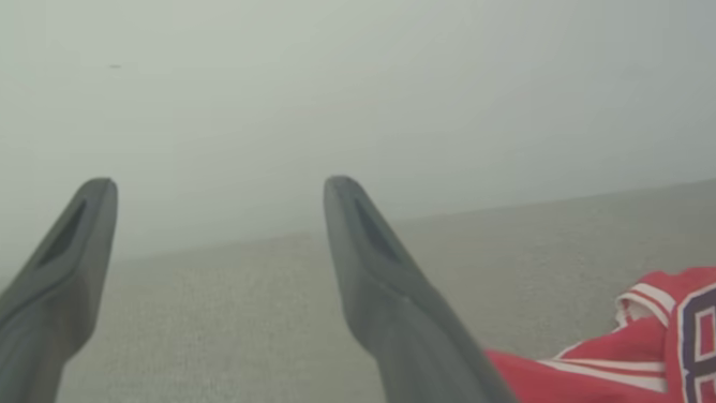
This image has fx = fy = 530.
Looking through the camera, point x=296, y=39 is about 0.617 m away.
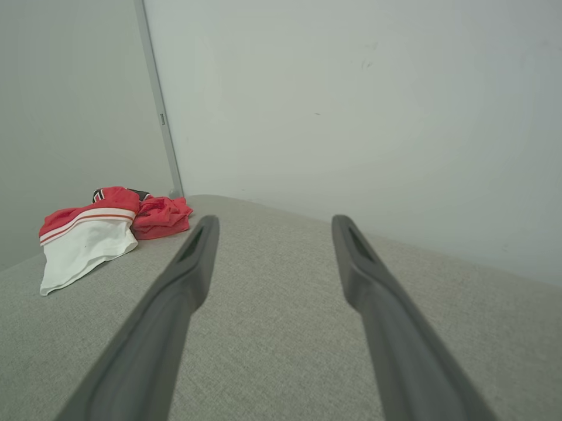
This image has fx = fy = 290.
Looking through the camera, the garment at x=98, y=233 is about 0.428 m away.
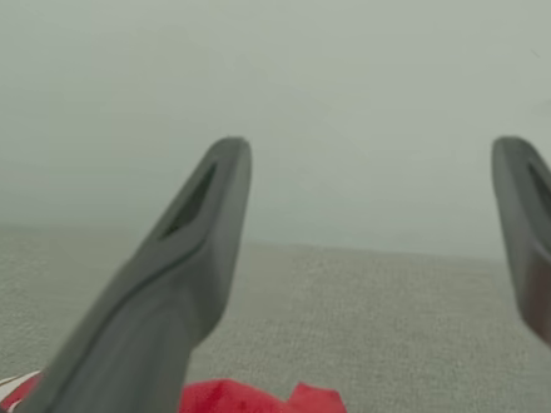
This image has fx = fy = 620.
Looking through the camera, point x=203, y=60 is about 0.636 m away.
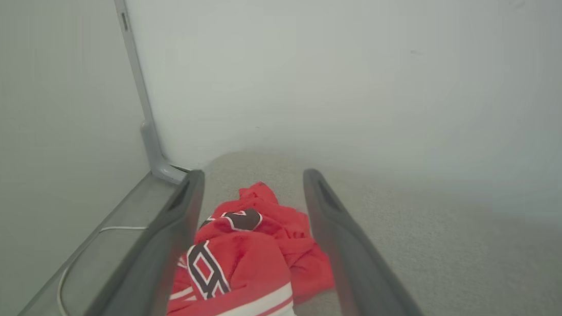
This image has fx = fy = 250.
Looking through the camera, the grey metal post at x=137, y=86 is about 0.638 m away.
